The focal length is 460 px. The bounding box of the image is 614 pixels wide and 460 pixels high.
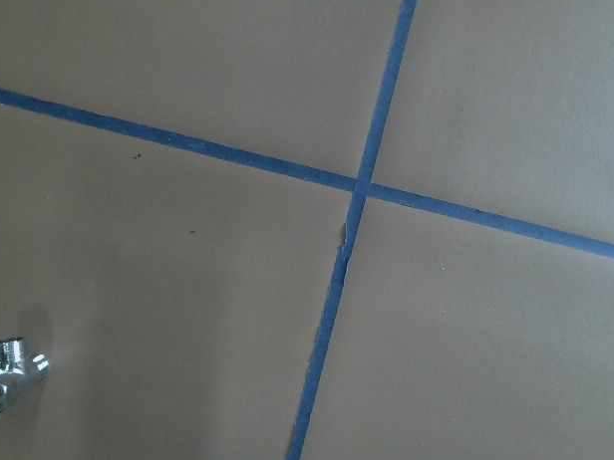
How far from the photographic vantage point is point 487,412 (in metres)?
0.34

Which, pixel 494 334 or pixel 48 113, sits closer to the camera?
pixel 48 113

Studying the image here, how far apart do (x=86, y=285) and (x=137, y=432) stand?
4.39 inches

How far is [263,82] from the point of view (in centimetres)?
32.7

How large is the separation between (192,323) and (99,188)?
115 millimetres

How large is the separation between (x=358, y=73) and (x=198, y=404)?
0.868ft

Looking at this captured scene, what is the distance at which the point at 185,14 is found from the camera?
1.056 feet

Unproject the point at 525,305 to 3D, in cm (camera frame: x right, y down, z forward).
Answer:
(16.3, 5.6, 34.3)

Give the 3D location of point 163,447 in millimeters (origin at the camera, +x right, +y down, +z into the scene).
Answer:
(-103, 157, 331)

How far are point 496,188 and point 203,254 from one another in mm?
218

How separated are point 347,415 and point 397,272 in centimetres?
11.1

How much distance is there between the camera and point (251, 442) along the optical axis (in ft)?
1.10

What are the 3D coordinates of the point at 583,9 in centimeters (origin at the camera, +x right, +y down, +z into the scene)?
(20.4, -16.3, 33.8)

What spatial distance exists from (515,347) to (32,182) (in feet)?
1.21

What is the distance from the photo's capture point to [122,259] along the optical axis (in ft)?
1.07

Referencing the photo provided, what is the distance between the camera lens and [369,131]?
1.090ft

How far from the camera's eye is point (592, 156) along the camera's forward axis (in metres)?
0.34

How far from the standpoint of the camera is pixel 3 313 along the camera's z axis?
1.053 ft

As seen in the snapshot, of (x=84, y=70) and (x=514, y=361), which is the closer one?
(x=84, y=70)

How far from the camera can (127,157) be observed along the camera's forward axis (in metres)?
0.32
